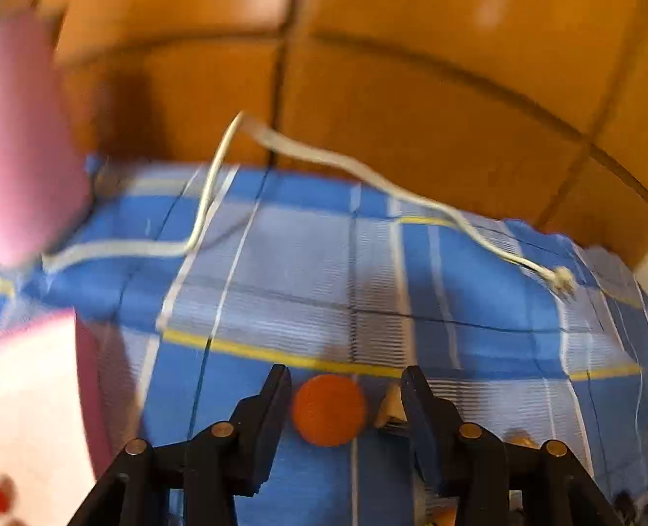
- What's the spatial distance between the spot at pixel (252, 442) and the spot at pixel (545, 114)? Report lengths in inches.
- 16.2 inches
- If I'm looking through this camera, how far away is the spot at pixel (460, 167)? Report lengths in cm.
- 32.4 centimetres
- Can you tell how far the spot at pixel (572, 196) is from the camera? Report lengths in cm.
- 32.2 centimetres
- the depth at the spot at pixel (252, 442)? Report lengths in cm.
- 6.5 centimetres
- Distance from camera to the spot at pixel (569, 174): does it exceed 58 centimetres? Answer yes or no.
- no
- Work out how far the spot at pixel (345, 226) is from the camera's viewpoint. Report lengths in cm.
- 27.8 centimetres
